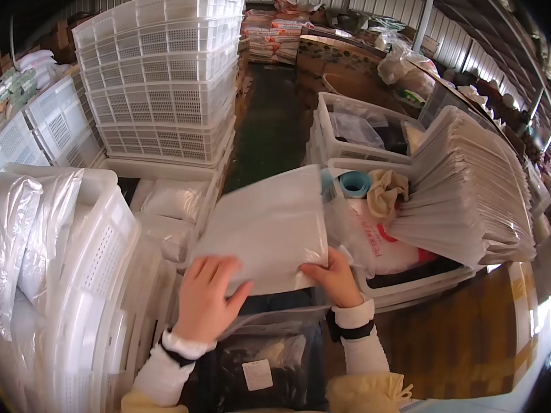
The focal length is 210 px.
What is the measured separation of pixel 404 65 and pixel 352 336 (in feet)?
5.181

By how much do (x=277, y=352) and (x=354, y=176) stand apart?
470mm

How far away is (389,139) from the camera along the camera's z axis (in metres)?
0.738

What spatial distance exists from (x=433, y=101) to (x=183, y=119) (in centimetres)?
129.9

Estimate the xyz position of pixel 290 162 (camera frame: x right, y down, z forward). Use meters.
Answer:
(0.104, -0.296, 1.415)

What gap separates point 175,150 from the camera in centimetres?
77.2

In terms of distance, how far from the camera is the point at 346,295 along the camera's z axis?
29.7cm

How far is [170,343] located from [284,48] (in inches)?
153.23

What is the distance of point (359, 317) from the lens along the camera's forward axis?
28.9 cm

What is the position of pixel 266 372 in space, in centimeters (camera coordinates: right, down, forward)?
(-1.4, 31.0, 31.1)

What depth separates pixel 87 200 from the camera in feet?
0.703

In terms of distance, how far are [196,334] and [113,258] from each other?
15.7cm

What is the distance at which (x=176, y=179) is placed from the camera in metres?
0.802

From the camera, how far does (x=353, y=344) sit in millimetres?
294

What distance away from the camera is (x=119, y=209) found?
0.229 m

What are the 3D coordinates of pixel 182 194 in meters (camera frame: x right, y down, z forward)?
(-0.343, -0.045, 0.739)

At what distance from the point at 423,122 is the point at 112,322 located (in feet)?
4.805

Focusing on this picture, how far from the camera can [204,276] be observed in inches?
9.56
